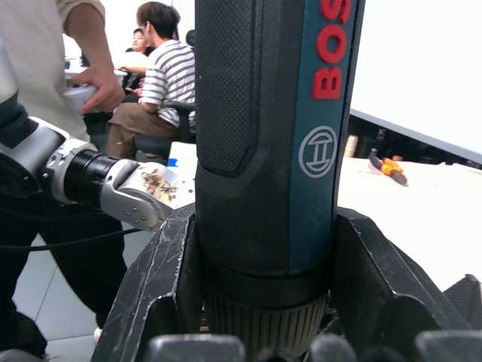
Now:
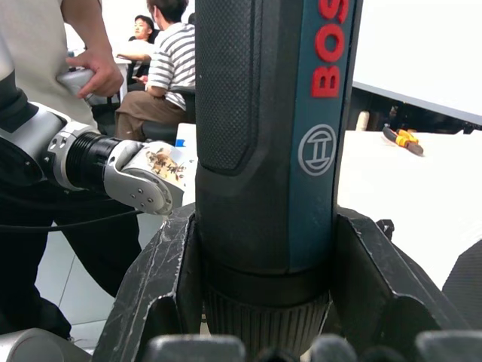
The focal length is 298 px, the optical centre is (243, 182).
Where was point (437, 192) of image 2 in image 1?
[419, 223]
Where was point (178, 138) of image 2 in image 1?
[171, 157]
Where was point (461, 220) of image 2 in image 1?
[440, 252]
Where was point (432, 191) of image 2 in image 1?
[414, 221]
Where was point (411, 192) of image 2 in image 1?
[395, 222]
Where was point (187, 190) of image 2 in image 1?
hidden
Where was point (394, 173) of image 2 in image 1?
[379, 202]
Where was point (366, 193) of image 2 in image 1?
hidden
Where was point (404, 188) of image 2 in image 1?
[388, 218]
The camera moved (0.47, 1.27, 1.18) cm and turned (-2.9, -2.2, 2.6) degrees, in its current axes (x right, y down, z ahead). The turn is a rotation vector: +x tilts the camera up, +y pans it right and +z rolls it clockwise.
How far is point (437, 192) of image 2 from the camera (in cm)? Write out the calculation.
Match in image 1: (419, 223)
Lens distortion: small
Without the rotation = (419, 223) rotated by (2.9, 2.2, -2.6) degrees = (435, 200)
Parallax in y = 200 - 192 = 8 px, too small to triangulate
Depth by eye ≈ 46.4 cm
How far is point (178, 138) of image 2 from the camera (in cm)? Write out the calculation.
Match in image 1: (171, 157)
Lens distortion: small
Without the rotation = (171, 157) rotated by (2.9, 2.2, -2.6) degrees = (181, 145)
Parallax in y = 145 - 138 = 7 px, too small to triangulate
Depth by eye ≈ 58.0 cm
